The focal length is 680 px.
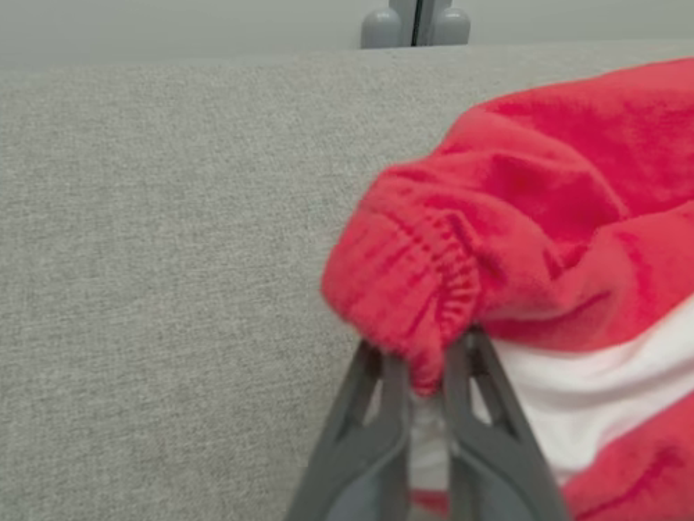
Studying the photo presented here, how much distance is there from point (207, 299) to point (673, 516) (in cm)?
14.5

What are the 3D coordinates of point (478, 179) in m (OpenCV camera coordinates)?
(0.023, -0.014, 0.116)

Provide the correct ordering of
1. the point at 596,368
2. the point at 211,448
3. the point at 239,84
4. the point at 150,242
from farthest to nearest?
the point at 239,84 → the point at 150,242 → the point at 211,448 → the point at 596,368

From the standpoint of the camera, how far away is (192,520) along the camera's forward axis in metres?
0.16

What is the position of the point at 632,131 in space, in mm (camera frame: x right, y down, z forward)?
(66, -30, 152)

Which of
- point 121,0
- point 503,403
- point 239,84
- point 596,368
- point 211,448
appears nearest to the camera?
point 503,403

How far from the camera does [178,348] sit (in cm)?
19.5

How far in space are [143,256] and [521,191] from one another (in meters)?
0.14

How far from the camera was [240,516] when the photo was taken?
0.16 metres

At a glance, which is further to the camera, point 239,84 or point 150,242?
point 239,84

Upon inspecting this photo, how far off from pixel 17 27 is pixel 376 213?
23.67 inches

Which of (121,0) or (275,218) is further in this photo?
(121,0)

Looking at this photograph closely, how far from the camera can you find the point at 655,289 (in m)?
0.11

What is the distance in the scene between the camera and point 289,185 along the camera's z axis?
0.25 meters

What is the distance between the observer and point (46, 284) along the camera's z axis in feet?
0.70

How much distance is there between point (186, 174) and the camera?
25.7 cm

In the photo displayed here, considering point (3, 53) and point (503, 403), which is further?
point (3, 53)

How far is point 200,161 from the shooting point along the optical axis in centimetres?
26.4

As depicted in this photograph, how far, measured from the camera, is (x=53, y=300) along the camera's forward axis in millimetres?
207

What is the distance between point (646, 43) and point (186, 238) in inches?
12.05

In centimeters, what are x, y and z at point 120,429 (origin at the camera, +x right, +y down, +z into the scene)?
(-5.6, 4.3, 17.7)

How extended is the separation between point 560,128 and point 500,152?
0.139 ft

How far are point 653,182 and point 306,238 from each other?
0.12 meters
